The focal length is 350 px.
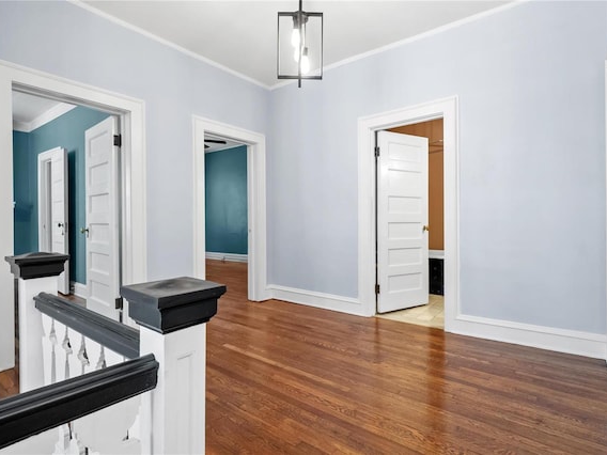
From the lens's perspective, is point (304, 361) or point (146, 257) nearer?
point (304, 361)

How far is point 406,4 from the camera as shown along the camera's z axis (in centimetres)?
284

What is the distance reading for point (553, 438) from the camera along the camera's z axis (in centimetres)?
154

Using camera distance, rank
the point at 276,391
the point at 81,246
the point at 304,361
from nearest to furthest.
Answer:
the point at 276,391 → the point at 304,361 → the point at 81,246

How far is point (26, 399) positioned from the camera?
0.60m

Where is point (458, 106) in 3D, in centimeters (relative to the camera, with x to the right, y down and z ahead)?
(138, -107, 307)

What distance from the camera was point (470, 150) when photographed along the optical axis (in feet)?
9.88

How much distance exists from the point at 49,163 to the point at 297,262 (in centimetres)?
445

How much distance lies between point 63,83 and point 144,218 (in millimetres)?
1215

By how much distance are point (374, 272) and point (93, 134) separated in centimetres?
328

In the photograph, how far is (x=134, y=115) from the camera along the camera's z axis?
3.23 metres

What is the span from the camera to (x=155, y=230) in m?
3.39

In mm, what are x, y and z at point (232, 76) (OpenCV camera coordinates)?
(-818, -1749, 4087)

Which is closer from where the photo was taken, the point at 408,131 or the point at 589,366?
the point at 589,366

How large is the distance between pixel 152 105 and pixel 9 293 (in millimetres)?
1928

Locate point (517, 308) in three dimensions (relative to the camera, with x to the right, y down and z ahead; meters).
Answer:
(1.74, 0.65, 2.79)

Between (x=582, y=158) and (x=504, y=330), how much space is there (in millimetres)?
1447

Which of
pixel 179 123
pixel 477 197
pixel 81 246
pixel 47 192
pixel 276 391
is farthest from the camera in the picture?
pixel 47 192

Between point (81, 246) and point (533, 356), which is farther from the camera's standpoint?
point (81, 246)

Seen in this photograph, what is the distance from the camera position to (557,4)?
8.50ft

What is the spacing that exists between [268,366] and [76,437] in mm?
1641

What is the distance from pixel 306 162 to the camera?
4.18 metres

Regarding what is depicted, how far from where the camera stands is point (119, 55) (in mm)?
3117
